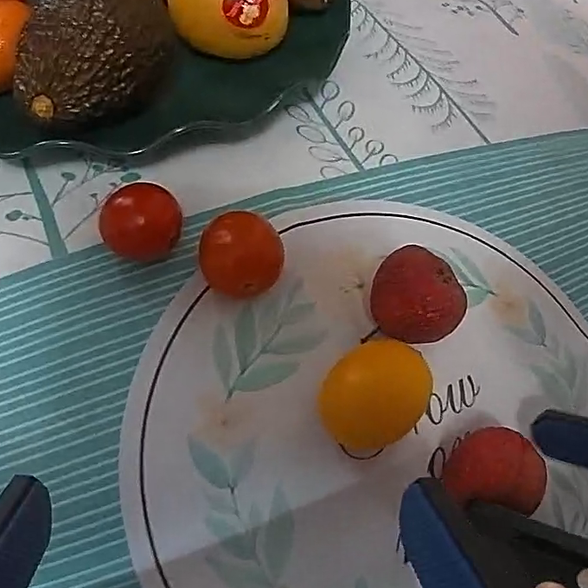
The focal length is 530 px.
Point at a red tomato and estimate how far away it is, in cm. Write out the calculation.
Position in the image: (143, 217)
Edges: (100, 211), (181, 231)
Span in the image = sqrt((181 - 100)^2 + (231 - 211)^2) = 83 px
Real span ≈ 2.8 cm
Distance from the camera = focal length * real span / span in the image = 530 * 2.8 / 83 = 17.9 cm
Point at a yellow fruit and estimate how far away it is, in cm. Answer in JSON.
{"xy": [229, 6], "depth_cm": 19.1}
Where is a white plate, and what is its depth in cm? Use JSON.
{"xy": [263, 537], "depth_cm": 15.5}
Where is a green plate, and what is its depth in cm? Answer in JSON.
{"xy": [220, 96], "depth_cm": 21.3}
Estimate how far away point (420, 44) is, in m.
0.26
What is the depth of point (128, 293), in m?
0.18
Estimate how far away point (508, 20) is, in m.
0.29
